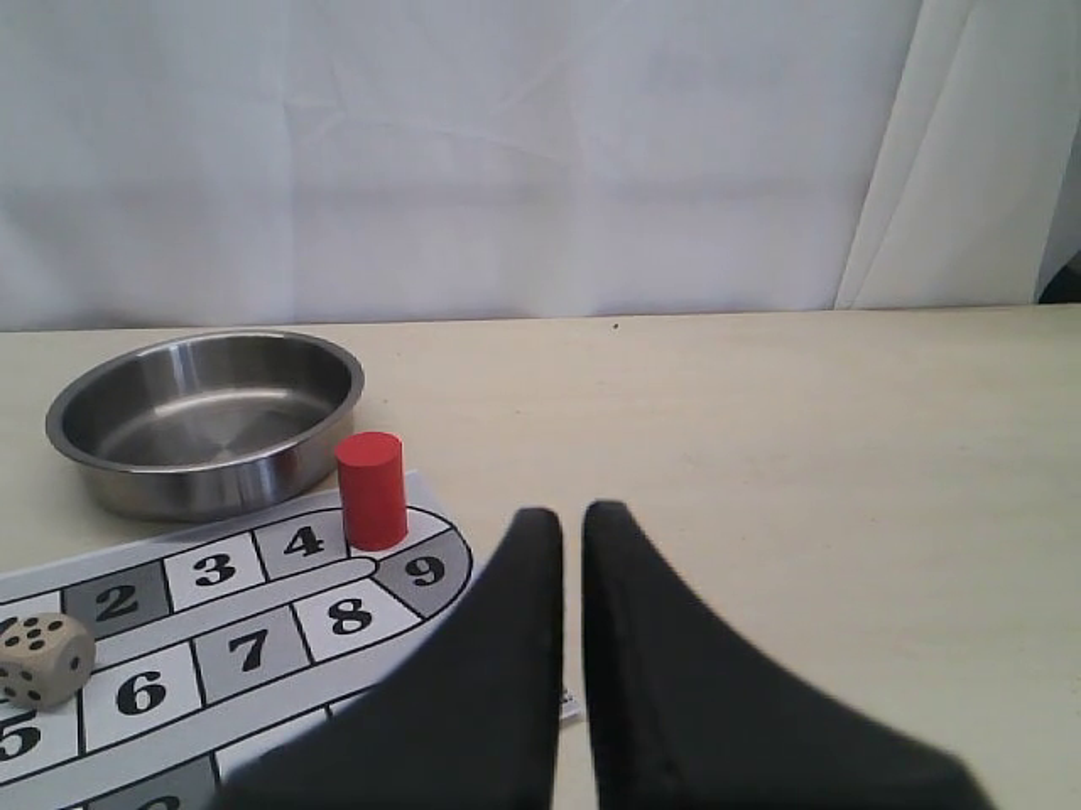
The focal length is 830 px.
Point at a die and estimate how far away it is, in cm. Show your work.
Position in the image: (46, 650)
Edge pixels: (47, 613), (47, 707)
Apparent size = 707 - 613 = 94 px
Actual size: about 3.9 cm
Distance = focal length * actual size / apparent size = 830 * 3.9 / 94 = 34.4 cm
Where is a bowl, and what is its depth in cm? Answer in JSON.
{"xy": [215, 426], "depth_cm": 55.9}
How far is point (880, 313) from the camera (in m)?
0.749
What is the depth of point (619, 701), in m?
0.076
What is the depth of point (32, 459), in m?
0.524
